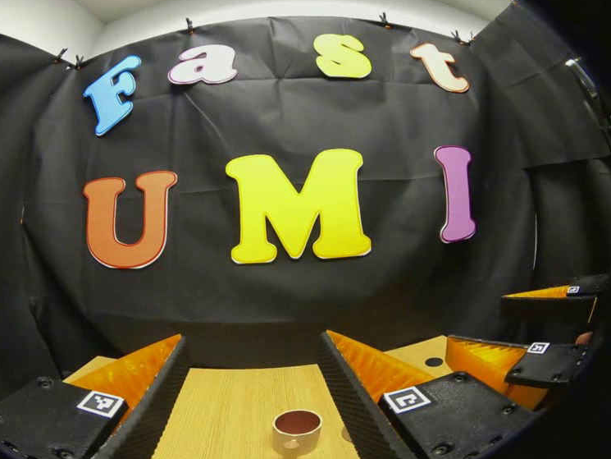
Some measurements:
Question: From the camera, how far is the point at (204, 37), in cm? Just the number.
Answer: 56.5

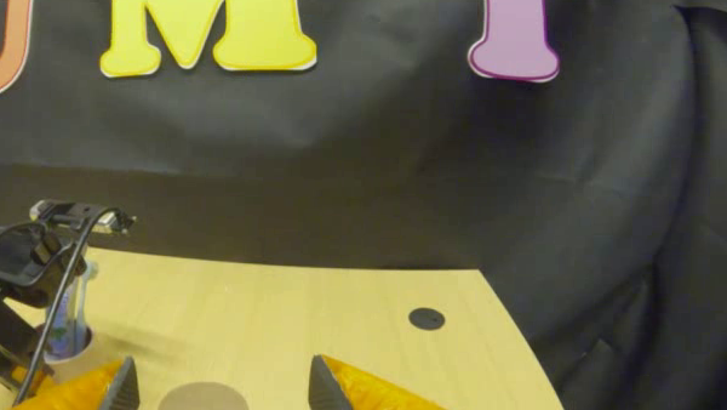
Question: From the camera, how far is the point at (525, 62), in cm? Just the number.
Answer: 48.4

